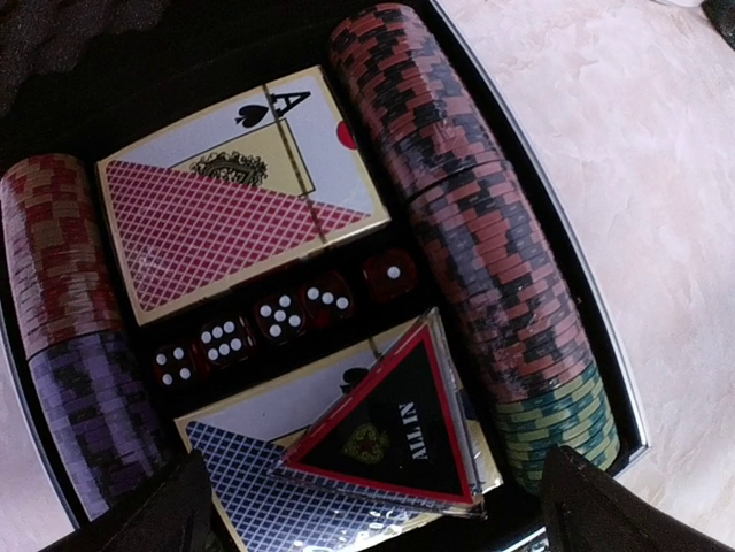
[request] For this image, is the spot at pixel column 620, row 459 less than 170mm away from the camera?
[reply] yes
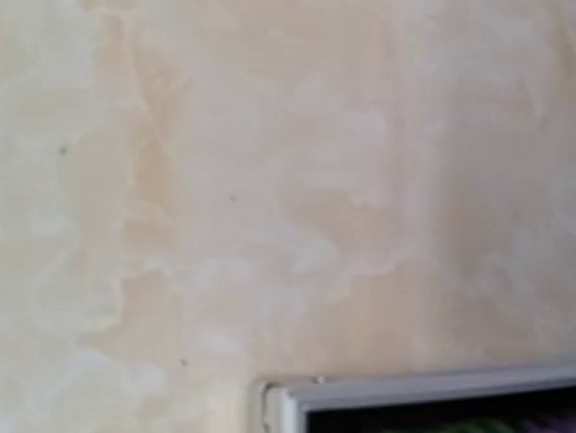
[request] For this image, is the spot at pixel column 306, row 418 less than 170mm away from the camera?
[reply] yes
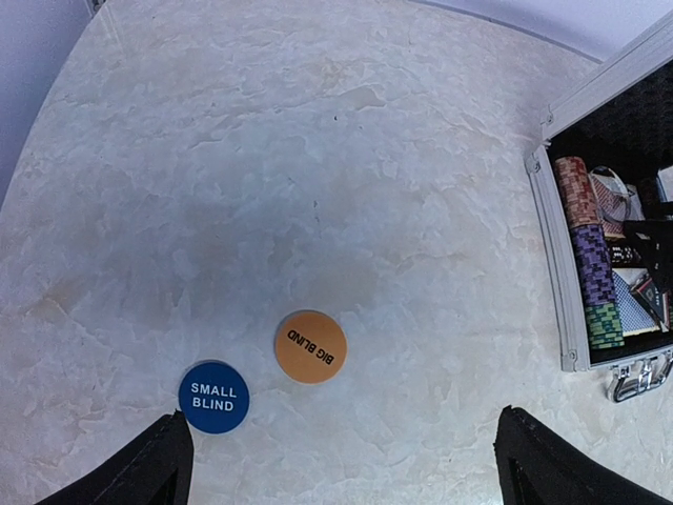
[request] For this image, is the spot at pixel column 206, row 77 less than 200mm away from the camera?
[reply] no
